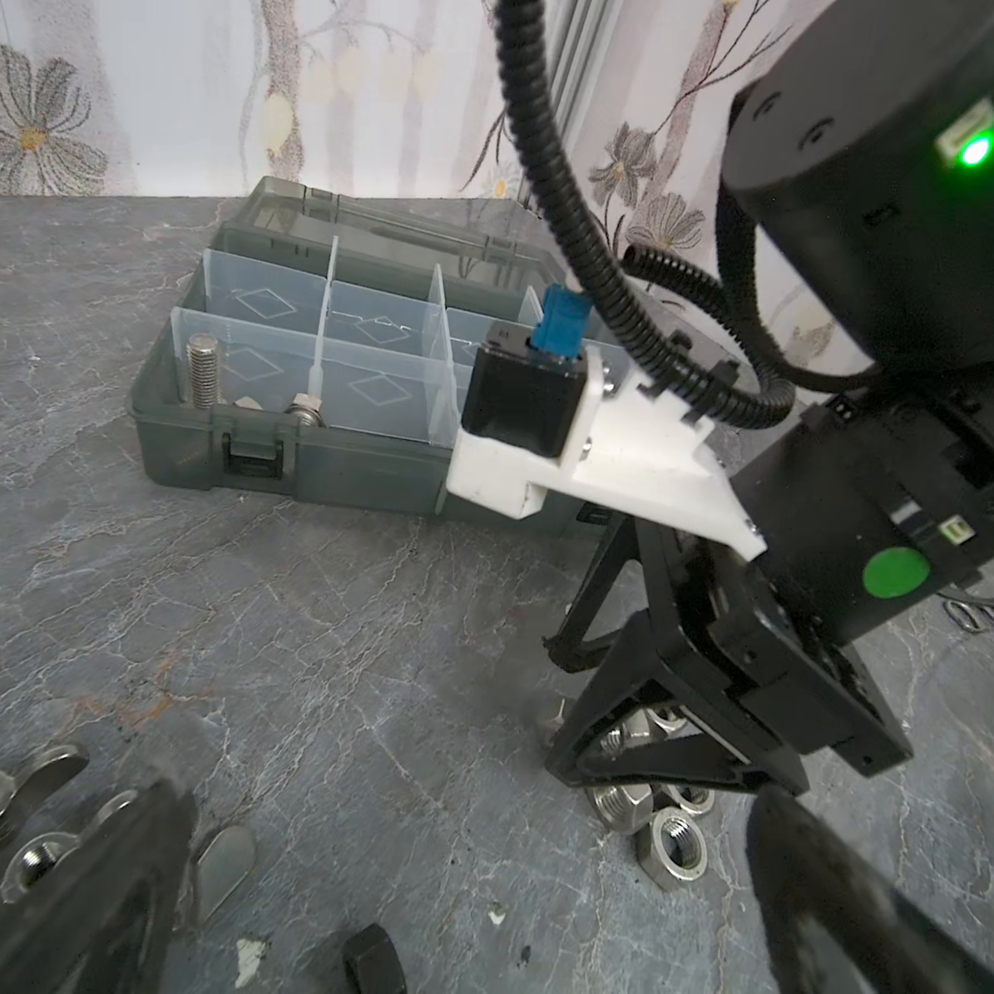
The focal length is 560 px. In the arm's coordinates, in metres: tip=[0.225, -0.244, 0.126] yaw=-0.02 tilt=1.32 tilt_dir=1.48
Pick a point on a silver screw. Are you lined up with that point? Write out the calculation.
Silver screw: at (202, 343)
Where the gripper would land if lowered vertically: (365, 945)
Gap right in the image ≈ -0.113 m
Gap up in the image ≈ 0.207 m
Image right, in the arm's axes = (cos(yaw), sin(yaw)) = (cos(-0.02), sin(-0.02)) = (1.000, -0.020)
Image up, in the arm's axes = (-sin(yaw), cos(yaw)) = (0.020, 1.000)
Move = gap right × image right + gap up × image up = -0.113 × (1.000, -0.020) + 0.207 × (0.020, 1.000) = (-0.109, 0.209) m
Target = tip + move = (0.225, -0.244) + (-0.109, 0.209) = (0.116, -0.035) m
Length of the move = √((-0.109)² + 0.209²) = 0.236 m
Lined up (within 0.02 m)? 0.236 ≥ 0.02, so no
